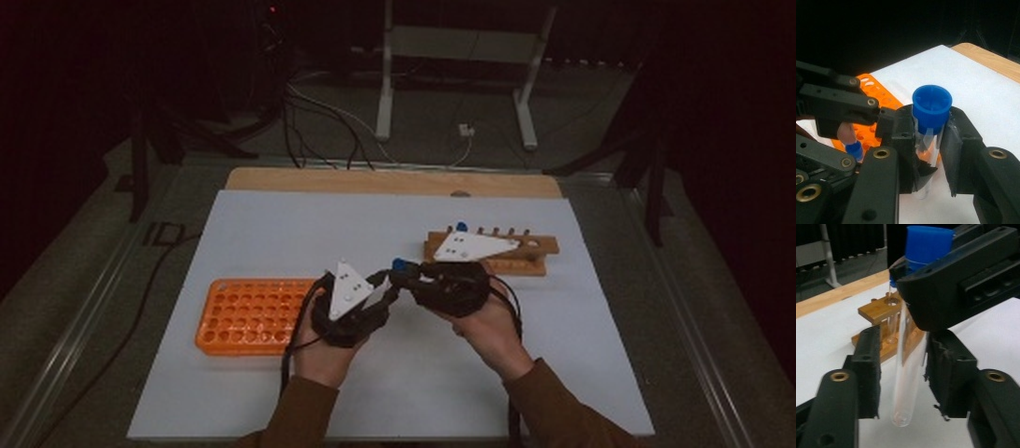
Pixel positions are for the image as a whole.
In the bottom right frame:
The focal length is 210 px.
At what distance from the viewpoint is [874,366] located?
0.077m

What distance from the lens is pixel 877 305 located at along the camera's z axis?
0.281 metres

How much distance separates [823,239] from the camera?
159.7cm

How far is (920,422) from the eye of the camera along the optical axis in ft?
0.807

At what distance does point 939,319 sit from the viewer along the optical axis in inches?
3.38

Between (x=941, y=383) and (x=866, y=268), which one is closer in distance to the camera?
(x=941, y=383)

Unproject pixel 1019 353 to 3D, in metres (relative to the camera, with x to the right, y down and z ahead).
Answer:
(0.173, 0.027, 0.346)

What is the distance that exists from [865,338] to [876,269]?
224.8 centimetres

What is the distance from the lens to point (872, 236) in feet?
8.013

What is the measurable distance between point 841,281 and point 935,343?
6.742 ft

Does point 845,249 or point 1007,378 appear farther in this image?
point 845,249

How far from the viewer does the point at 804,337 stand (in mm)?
355

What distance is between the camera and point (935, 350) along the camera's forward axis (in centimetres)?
8.8

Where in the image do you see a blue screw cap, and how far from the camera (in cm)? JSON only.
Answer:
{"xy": [928, 245], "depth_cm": 7.8}

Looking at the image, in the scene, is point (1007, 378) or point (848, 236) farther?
point (848, 236)

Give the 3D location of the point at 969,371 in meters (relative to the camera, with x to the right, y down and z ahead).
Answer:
(0.021, 0.012, 0.074)

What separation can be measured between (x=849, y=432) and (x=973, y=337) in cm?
34.8

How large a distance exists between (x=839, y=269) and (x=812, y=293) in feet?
1.832
